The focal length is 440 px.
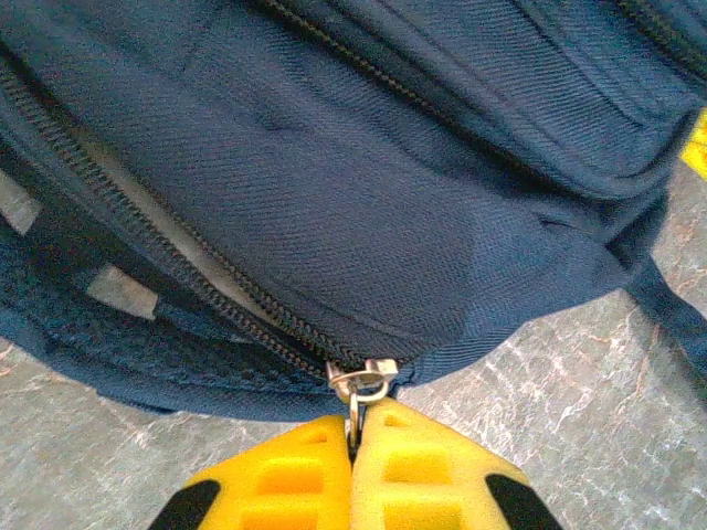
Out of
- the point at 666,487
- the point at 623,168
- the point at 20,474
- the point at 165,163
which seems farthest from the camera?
the point at 666,487

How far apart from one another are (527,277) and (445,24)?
58 mm

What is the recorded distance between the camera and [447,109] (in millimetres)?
98

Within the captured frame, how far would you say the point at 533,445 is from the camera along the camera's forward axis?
18.8cm

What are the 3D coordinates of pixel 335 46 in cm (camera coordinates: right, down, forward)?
(-0.3, -4.8, 9.4)

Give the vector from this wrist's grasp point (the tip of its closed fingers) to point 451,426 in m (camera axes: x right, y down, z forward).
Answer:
(0.041, 0.031, 0.084)

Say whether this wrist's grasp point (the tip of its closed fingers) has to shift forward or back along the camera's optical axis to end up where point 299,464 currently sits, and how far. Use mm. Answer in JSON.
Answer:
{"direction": "back", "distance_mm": 23}

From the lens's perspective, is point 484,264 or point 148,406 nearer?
point 484,264

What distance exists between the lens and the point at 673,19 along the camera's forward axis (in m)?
0.094

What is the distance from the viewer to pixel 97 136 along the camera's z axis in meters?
0.087

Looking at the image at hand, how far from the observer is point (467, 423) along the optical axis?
180 mm

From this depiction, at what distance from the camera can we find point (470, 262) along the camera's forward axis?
0.303 ft

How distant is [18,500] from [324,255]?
131 millimetres

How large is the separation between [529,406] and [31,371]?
19.1 centimetres

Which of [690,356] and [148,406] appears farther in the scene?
[690,356]

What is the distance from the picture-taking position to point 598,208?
116 millimetres

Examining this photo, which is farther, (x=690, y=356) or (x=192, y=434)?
(x=690, y=356)

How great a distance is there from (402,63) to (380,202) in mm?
31

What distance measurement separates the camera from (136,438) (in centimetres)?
14.5

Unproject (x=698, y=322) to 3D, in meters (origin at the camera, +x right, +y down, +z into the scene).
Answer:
(0.167, 0.027, 0.205)

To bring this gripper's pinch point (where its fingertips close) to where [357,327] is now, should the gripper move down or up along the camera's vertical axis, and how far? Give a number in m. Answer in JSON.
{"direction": "up", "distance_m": 0.022}

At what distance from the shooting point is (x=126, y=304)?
149mm

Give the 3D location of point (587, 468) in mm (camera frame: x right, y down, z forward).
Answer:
(108, 91, 194)

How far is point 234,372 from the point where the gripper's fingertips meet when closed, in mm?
55

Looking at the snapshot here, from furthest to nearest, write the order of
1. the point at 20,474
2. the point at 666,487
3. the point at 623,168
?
the point at 666,487
the point at 20,474
the point at 623,168

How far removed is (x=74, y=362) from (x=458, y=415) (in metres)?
0.142

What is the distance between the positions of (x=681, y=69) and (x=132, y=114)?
12.4cm
